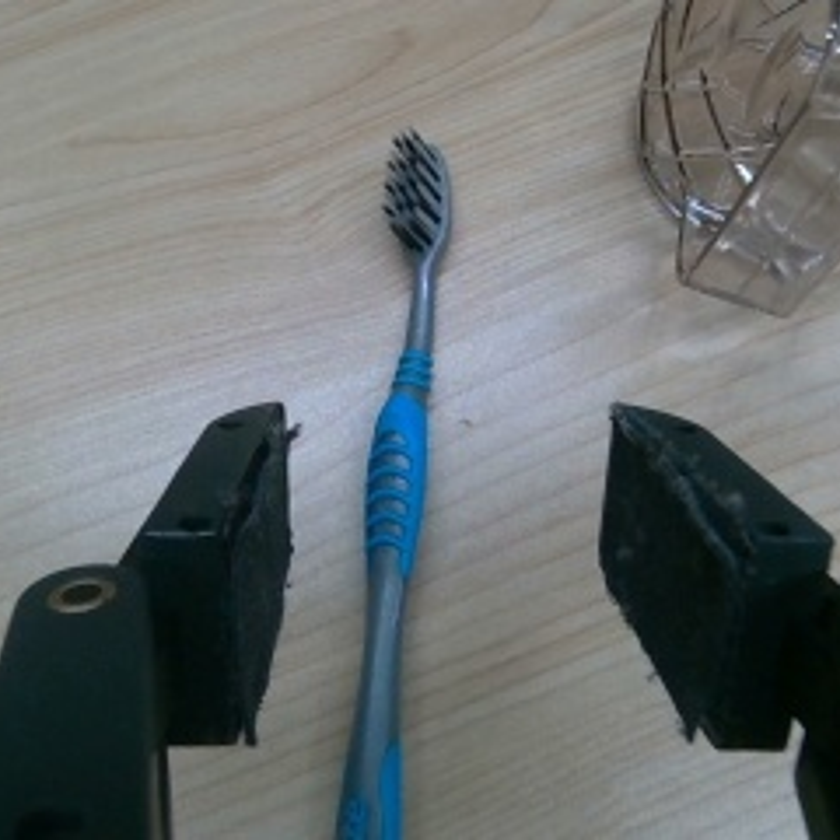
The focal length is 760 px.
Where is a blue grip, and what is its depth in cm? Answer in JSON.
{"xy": [397, 453], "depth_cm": 15.8}
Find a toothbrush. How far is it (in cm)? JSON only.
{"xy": [418, 183], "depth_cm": 17.5}
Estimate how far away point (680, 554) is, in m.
0.082
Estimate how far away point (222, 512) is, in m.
0.078
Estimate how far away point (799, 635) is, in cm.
7.3
